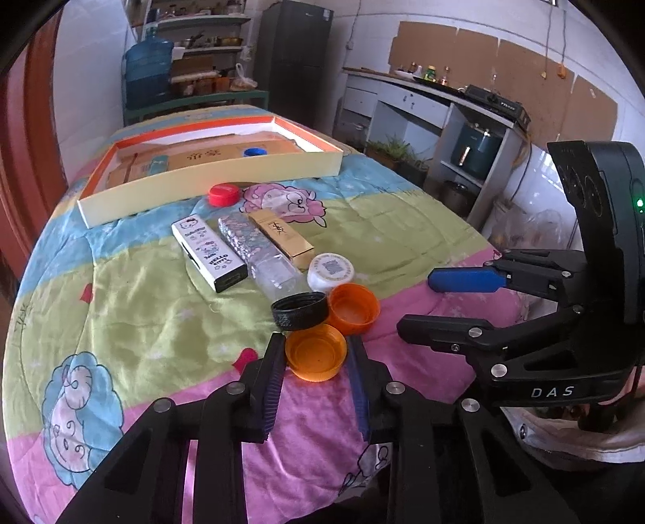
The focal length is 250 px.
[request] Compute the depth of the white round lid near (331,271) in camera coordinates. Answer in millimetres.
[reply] 156 mm
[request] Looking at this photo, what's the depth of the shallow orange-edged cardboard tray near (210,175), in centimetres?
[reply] 21.0 cm
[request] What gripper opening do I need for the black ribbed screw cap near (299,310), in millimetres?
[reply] 28 mm
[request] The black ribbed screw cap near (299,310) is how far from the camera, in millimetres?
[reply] 119 mm
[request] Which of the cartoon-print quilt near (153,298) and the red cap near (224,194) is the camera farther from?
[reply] the red cap
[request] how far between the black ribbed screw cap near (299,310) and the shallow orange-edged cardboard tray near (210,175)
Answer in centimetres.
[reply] 17.4 cm
